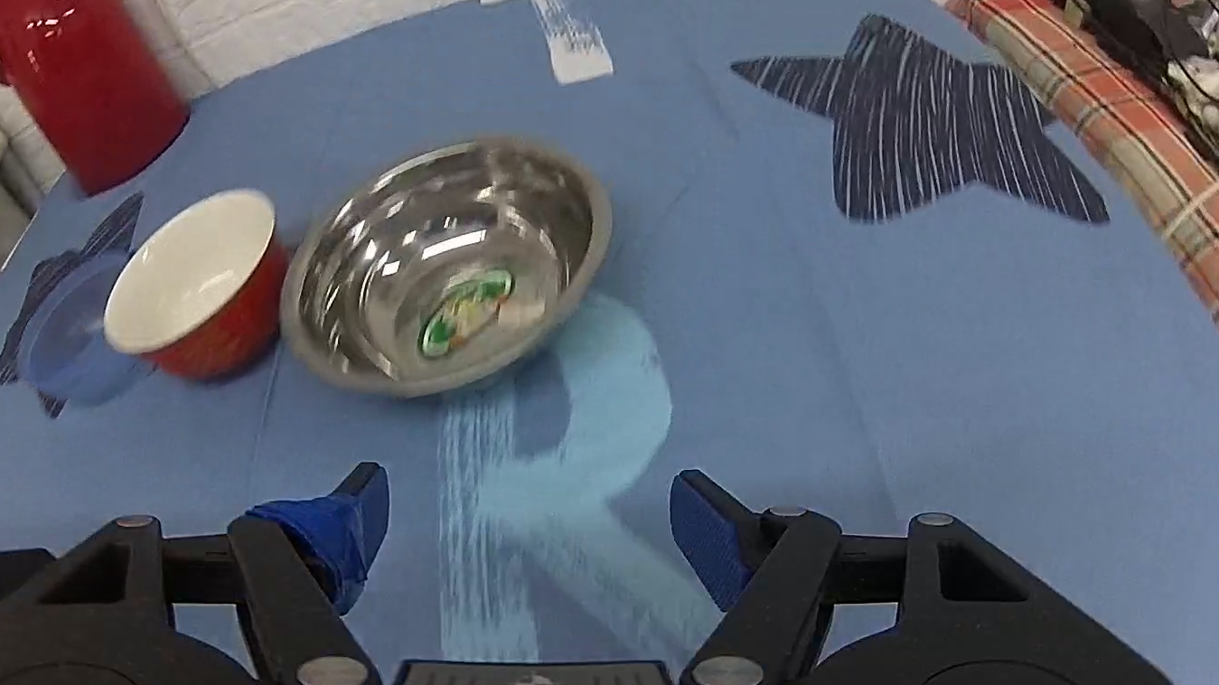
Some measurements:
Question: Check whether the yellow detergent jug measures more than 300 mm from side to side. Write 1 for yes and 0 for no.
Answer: I can't find the yellow detergent jug in this picture.

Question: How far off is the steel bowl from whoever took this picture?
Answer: It's about 323 mm away.

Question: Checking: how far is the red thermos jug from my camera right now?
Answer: I'd estimate 453 mm.

